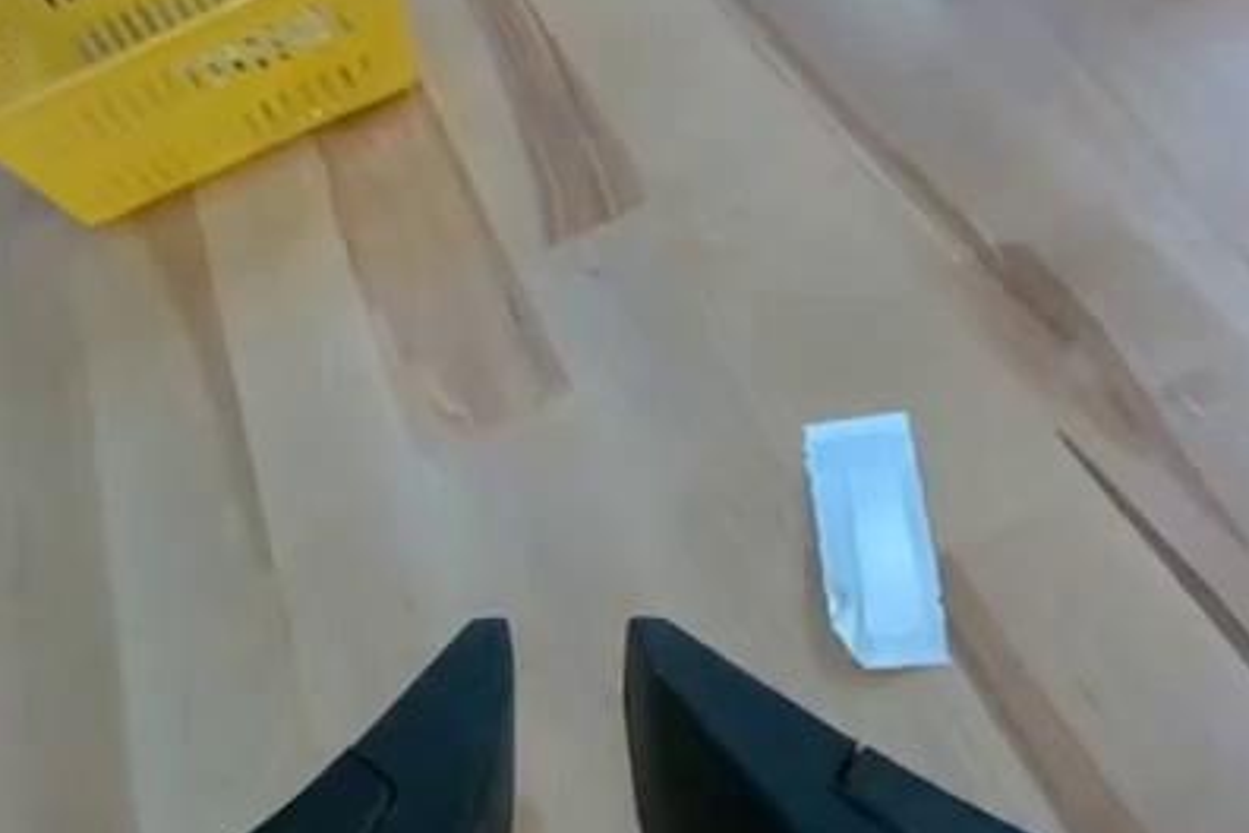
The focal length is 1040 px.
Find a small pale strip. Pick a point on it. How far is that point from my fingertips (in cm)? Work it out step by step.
Where the fingertips would meet: pixel (595, 681), depth ≈ 10.9 cm
Small pale strip: pixel (872, 537), depth ≈ 21.5 cm
Forward = object depth − fingertip depth = 21.5 − 10.9 = 10.6 cm
Right of the fingertips ≈ 6.8 cm
Down from the fingertips ≈ -1.2 cm
Straight-line distance = √(forward² + right² + down²) = √(10.6² + 6.8² + (-1.2)²) = 12.7 cm
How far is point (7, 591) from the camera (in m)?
0.285
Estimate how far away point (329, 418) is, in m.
0.280
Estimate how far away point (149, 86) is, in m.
0.310
